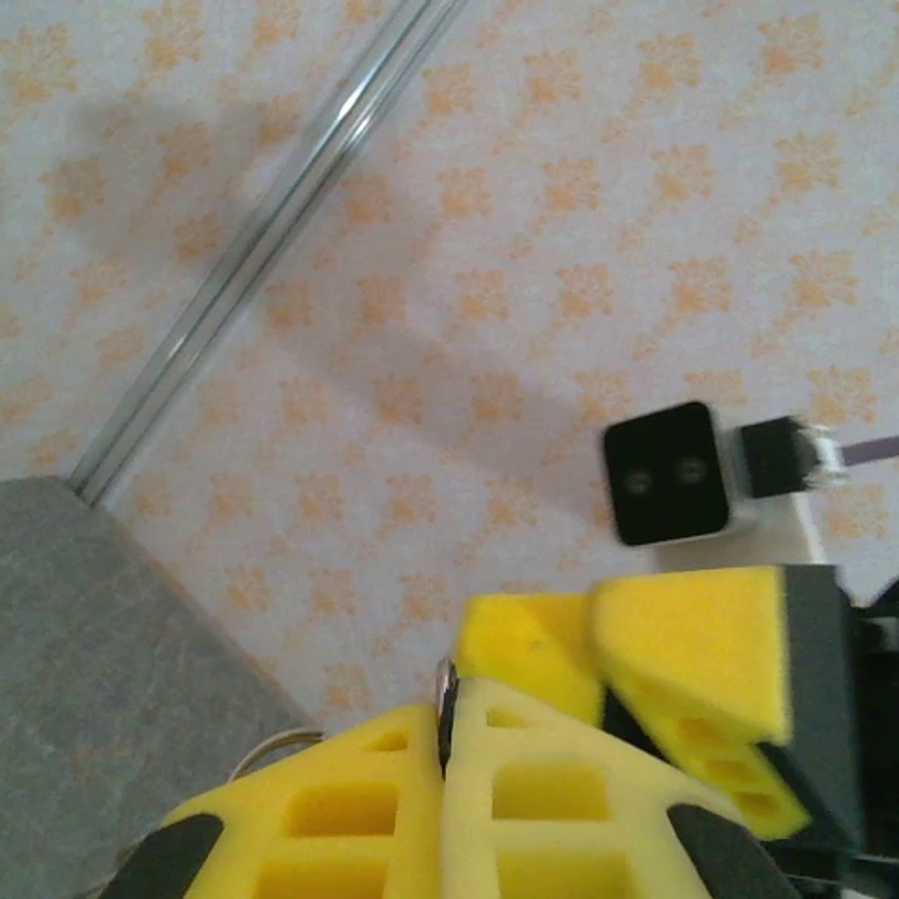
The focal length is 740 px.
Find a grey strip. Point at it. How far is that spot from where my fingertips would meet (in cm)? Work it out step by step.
Where the fingertips would meet: at (445, 723), depth ≈ 9.4 cm
Grey strip: at (343, 122), depth ≈ 66.5 cm
Ahead = object depth − fingertip depth = 66.5 − 9.4 = 57.1 cm
Right of the fingertips ≈ -8.5 cm
Down from the fingertips ≈ -33.3 cm
Total distance = √(ahead² + right² + down²) = √(57.1² + (-8.5)² + (-33.3)²) = 66.6 cm
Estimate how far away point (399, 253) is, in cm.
68.1
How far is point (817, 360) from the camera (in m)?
0.593
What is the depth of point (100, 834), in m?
0.462
